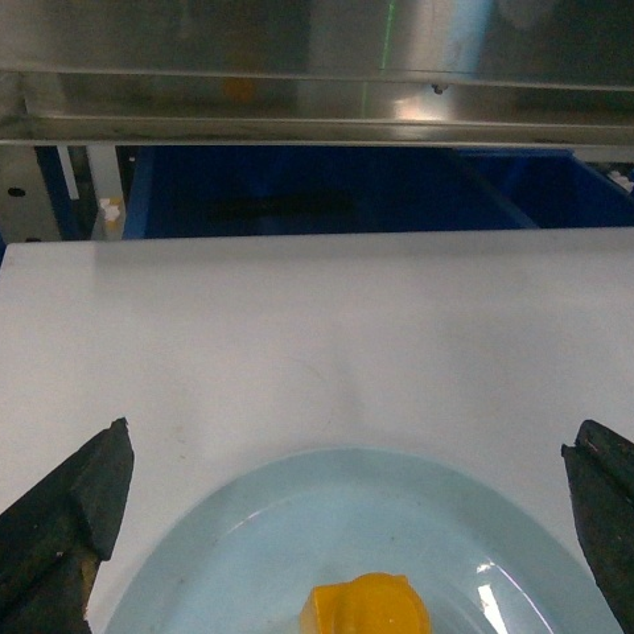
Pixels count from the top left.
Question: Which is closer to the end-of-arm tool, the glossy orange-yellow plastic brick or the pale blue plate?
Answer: the glossy orange-yellow plastic brick

